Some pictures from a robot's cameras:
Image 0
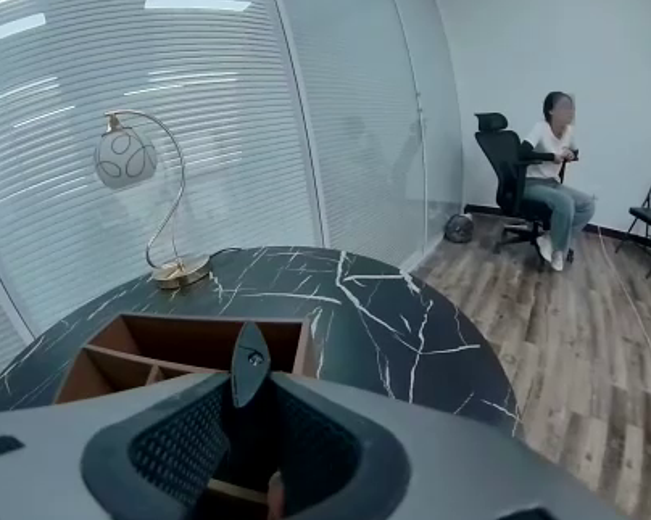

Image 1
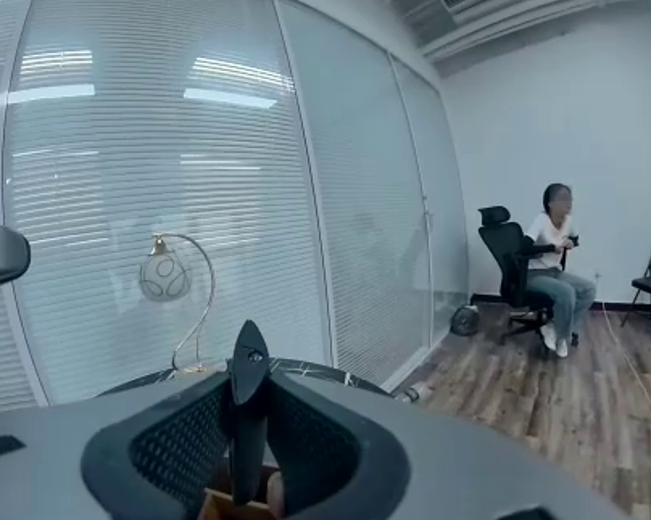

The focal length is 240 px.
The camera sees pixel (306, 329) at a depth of one thousand one millimetres.
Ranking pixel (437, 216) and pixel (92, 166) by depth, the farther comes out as pixel (437, 216).
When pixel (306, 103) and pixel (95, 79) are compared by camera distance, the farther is pixel (306, 103).
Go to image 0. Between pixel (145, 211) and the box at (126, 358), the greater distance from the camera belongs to pixel (145, 211).
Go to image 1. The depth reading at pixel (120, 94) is four hundred seventy-one millimetres.
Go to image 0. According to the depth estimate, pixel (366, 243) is one thousand two hundred ninety-eight millimetres from the camera.
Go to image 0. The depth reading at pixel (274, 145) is seven hundred seventy-nine millimetres.
